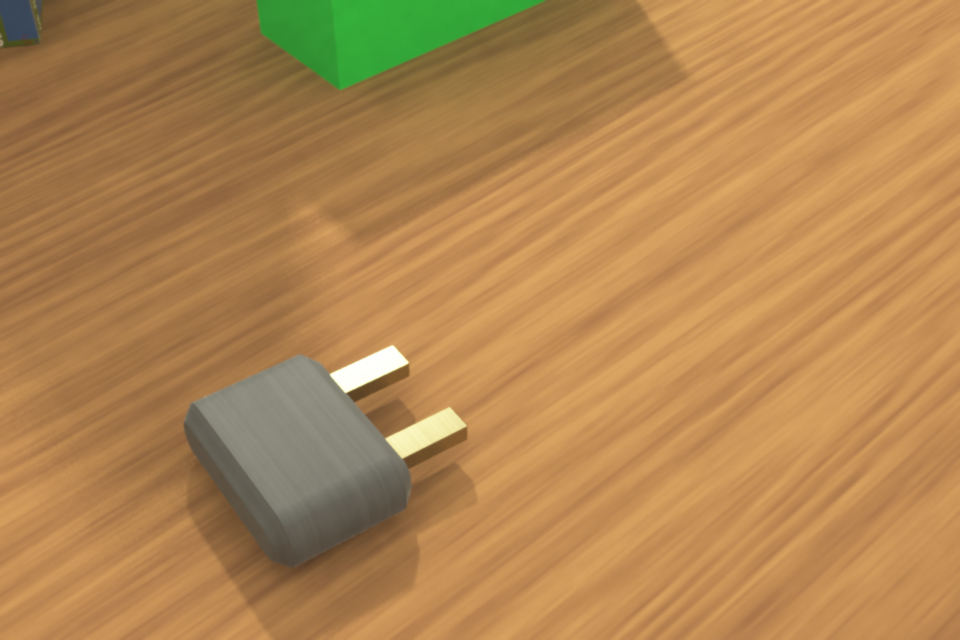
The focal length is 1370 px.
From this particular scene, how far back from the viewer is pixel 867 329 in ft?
1.007

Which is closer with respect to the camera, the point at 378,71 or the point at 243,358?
the point at 243,358

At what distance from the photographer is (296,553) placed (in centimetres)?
25.3

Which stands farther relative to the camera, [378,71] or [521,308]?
[378,71]

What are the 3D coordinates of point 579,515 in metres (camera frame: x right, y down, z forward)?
(0.019, 0.038, 0.268)

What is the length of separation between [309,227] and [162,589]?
110mm

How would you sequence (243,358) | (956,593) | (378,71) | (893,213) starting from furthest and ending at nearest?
1. (378,71)
2. (893,213)
3. (243,358)
4. (956,593)

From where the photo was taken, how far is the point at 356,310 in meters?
0.313

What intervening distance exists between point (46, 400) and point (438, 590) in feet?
0.323

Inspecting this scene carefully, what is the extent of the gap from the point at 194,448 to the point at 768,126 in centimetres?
18.0

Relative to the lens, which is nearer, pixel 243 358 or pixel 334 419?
pixel 334 419

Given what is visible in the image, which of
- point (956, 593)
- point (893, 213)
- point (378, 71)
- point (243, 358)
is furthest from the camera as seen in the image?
point (378, 71)

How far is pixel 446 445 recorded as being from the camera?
274 millimetres

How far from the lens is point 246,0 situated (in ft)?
1.372

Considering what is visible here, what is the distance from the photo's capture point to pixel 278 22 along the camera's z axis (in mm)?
392

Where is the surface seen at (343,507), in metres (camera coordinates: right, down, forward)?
(-0.025, 0.035, 0.255)

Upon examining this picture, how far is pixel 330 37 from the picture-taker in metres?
0.372

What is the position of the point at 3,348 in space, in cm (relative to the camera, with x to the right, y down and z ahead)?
(-10.6, 0.6, 30.5)

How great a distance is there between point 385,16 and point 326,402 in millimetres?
145

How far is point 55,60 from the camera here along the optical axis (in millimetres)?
394

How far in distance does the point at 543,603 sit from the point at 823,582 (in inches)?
2.07

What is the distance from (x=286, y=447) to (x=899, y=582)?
0.388 ft

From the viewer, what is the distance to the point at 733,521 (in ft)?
0.876
